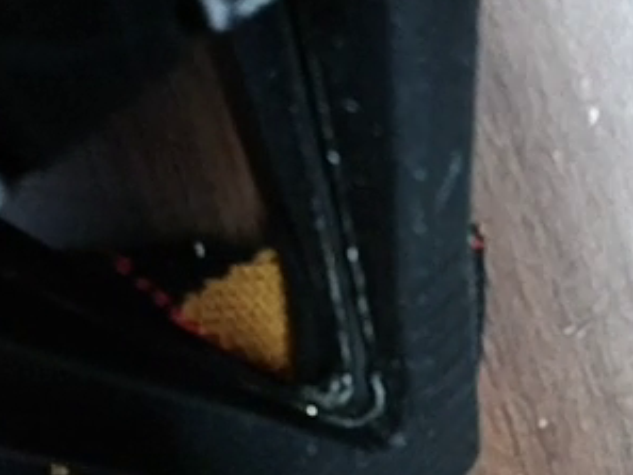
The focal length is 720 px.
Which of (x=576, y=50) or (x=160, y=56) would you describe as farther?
(x=576, y=50)

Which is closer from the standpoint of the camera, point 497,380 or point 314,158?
point 314,158

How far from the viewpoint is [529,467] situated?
3.62 inches

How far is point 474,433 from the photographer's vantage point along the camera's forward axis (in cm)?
7.9

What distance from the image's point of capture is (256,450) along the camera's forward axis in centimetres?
6.2

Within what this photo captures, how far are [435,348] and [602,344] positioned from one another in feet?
0.106

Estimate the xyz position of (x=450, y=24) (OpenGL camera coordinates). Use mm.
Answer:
(10, 16, -52)

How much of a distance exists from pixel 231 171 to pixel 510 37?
1.63 inches

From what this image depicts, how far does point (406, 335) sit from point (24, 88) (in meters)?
0.043

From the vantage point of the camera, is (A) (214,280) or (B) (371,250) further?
(A) (214,280)

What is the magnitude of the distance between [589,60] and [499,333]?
3.8cm

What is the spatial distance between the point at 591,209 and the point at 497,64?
2.2 centimetres

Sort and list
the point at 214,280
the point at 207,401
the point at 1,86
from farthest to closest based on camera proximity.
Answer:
the point at 214,280 → the point at 207,401 → the point at 1,86

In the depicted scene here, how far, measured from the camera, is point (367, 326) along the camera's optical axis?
71mm

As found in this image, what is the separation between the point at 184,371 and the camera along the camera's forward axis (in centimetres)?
5.8

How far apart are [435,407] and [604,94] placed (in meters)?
0.046

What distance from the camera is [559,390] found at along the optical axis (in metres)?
0.090

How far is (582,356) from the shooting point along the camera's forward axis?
0.089 metres

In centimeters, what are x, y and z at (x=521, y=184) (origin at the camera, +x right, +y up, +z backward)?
(2.6, 0.7, -8.9)

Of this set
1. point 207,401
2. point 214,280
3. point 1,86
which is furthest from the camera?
point 214,280

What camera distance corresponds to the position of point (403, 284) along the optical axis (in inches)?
2.50

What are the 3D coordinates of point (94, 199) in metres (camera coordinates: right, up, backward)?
(-0.032, 0.006, -0.102)

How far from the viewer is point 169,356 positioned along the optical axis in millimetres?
59
